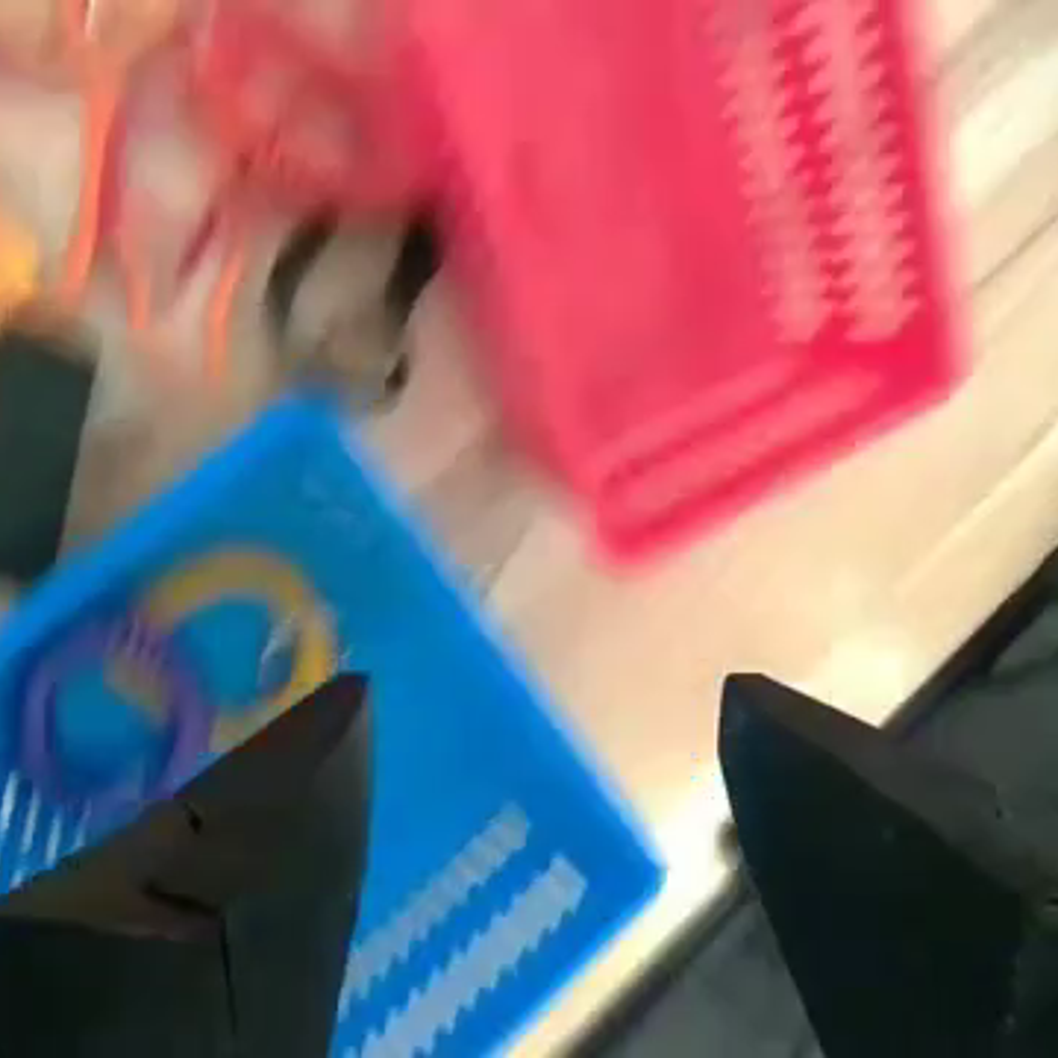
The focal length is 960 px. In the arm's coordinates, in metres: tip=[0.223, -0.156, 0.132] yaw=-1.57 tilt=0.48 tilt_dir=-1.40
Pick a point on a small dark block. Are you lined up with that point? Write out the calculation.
Small dark block: pixel (22, 456)
Where the gripper would land: (252, 485)
Error right in the image ≈ -0.049 m
Error up in the image ≈ 0.012 m
Image right, in the arm's axes = (cos(yaw), sin(yaw)) = (cos(-1.57), sin(-1.57)) = (0.001, -1.000)
Image up, in the arm's axes = (-sin(yaw), cos(yaw)) = (1.000, 0.001)
Move = error right × image right + error up × image up = -0.049 × (0.001, -1.000) + 0.012 × (1.000, 0.001) = (0.012, 0.049) m
Goal = tip + move = (0.223, -0.156) + (0.012, 0.049) = (0.235, -0.107) m
Distance to move = √(0.012² + 0.049²) = 0.050 m
Lined up (within 0.02 m)? 0.050 ≥ 0.02, so no
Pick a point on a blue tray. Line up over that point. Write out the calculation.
Blue tray: pixel (430, 733)
Where the gripper would land: (252, 485)
Error right in the image ≈ 0.045 m
Error up in the image ≈ -0.075 m
Image right, in the arm's axes = (cos(yaw), sin(yaw)) = (cos(-1.57), sin(-1.57)) = (0.001, -1.000)
Image up, in the arm's axes = (-sin(yaw), cos(yaw)) = (1.000, 0.001)
Move = error right × image right + error up × image up = 0.045 × (0.001, -1.000) + (-0.075) × (1.000, 0.001) = (-0.075, -0.045) m
Goal = tip + move = (0.223, -0.156) + (-0.075, -0.045) = (0.148, -0.201) m
Distance to move = √((-0.075)² + (-0.045)²) = 0.087 m
Already lined up (within 0.02 m)? 0.087 ≥ 0.02, so no
